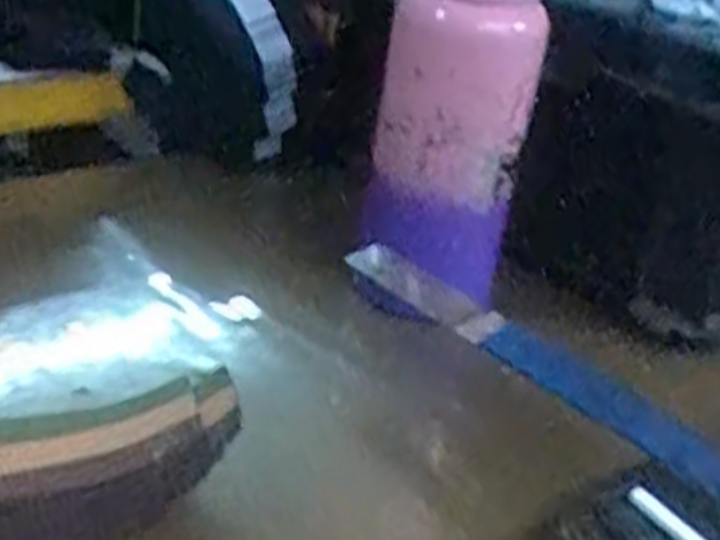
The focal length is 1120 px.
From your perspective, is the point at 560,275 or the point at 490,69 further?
the point at 560,275

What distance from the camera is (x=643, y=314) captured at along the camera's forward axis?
2.498 ft

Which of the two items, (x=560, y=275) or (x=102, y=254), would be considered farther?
(x=102, y=254)

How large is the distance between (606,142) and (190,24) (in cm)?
34.6

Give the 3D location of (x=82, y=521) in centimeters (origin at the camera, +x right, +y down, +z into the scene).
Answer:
(-12.3, 11.2, 49.2)

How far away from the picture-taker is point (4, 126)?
2.779ft

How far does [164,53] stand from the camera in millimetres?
890

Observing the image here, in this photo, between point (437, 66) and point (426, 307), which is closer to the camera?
point (437, 66)

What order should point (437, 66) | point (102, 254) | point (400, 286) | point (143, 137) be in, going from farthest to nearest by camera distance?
point (143, 137)
point (102, 254)
point (400, 286)
point (437, 66)

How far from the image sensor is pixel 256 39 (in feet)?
2.658

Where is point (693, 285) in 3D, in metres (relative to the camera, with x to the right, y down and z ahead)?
(0.219, 0.010, 0.758)

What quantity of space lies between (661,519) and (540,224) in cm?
27.0

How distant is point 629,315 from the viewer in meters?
0.762

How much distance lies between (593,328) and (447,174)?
6.52 inches

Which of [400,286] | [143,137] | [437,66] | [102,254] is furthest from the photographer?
[143,137]

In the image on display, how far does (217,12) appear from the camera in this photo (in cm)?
86.8

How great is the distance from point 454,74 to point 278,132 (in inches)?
10.13

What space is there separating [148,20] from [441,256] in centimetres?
31.4

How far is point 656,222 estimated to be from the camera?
2.447ft

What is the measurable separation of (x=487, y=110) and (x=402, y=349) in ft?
0.587

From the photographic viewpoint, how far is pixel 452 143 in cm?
65.3

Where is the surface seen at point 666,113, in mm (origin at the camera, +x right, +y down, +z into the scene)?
(192, -98, 719)

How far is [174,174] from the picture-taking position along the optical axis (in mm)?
998
